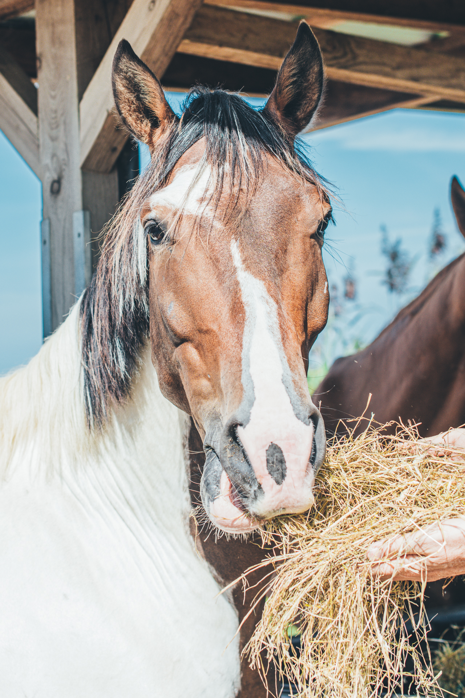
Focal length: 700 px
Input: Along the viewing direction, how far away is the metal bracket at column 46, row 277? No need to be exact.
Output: Depth: 1.47 meters.
